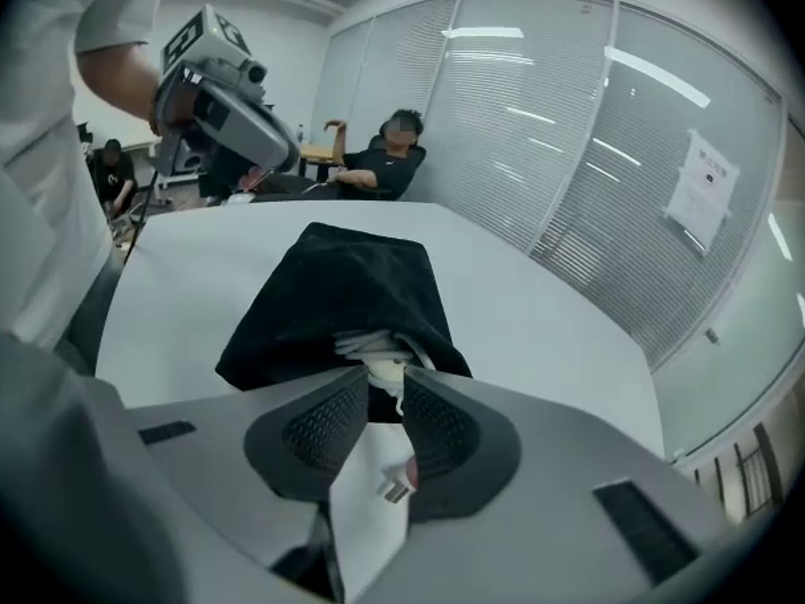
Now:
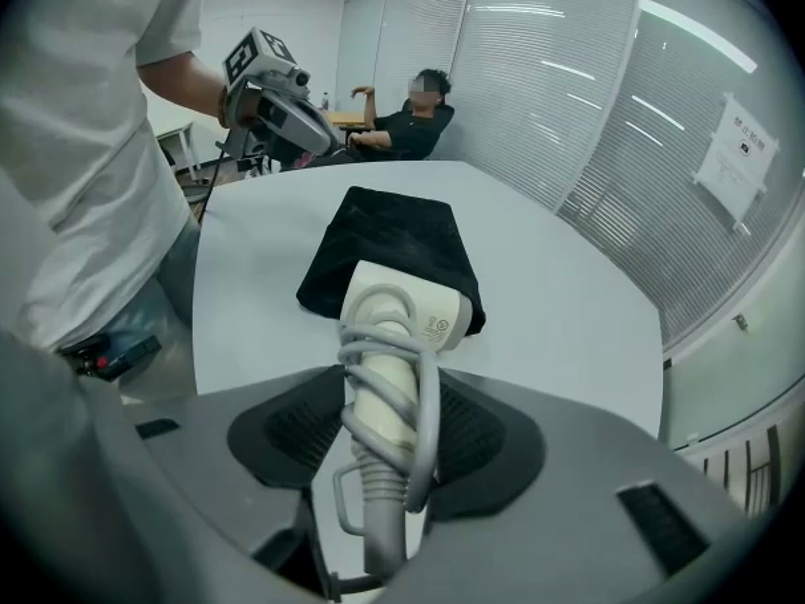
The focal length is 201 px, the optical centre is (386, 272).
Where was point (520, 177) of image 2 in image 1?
[488, 218]
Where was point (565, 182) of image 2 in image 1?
[533, 223]
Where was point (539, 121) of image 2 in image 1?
[509, 164]
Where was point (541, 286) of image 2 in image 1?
[536, 346]
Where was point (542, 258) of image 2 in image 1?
[531, 310]
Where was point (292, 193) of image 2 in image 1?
[244, 228]
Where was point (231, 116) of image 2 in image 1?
[159, 116]
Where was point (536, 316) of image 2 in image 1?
[538, 387]
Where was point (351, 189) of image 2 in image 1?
[311, 224]
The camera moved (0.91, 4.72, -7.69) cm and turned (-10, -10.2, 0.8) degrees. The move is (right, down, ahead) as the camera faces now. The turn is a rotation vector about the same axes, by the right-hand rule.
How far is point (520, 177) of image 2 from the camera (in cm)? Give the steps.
Same point in image 1: (488, 218)
Lens distortion: too large to triangulate
Depth by eye ≈ 104.8 cm
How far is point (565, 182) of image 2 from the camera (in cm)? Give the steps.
Same point in image 1: (533, 223)
Lens distortion: too large to triangulate
Depth by eye ≈ 84.0 cm
